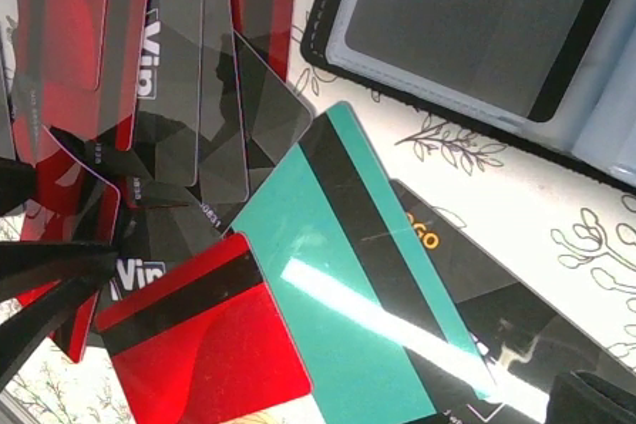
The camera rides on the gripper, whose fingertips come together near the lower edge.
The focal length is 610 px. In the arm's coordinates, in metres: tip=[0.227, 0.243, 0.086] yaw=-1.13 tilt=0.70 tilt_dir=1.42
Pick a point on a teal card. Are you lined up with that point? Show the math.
Teal card: at (360, 271)
Going straight down, the gripper lands at: (443, 300)
Error right in the picture ≈ -0.023 m
Error up in the picture ≈ 0.005 m
Picture right, in the arm's axes = (cos(yaw), sin(yaw)) = (cos(-1.13), sin(-1.13)) = (0.427, -0.904)
Picture up, in the arm's axes = (-sin(yaw), cos(yaw)) = (0.904, 0.427)
Move = error right × picture right + error up × picture up = -0.023 × (0.427, -0.904) + 0.005 × (0.904, 0.427) = (-0.005, 0.023) m
New position = tip + move = (0.227, 0.243) + (-0.005, 0.023) = (0.222, 0.266) m
Length of the move = √((-0.005)² + 0.023²) = 0.024 m
Lined up (within 0.02 m)? 0.024 ≥ 0.02, so no
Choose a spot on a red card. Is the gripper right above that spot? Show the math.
Red card: at (204, 342)
Going straight down, the gripper lands at: (443, 300)
Error right in the picture ≈ -0.082 m
Error up in the picture ≈ -0.026 m
Picture right, in the arm's axes = (cos(yaw), sin(yaw)) = (cos(-1.13), sin(-1.13)) = (0.427, -0.904)
Picture up, in the arm's axes = (-sin(yaw), cos(yaw)) = (0.904, 0.427)
Move = error right × picture right + error up × picture up = -0.082 × (0.427, -0.904) + (-0.026) × (0.904, 0.427) = (-0.059, 0.063) m
New position = tip + move = (0.227, 0.243) + (-0.059, 0.063) = (0.168, 0.306) m
Length of the move = √((-0.059)² + 0.063²) = 0.086 m
Lined up (within 0.02 m)? 0.086 ≥ 0.02, so no
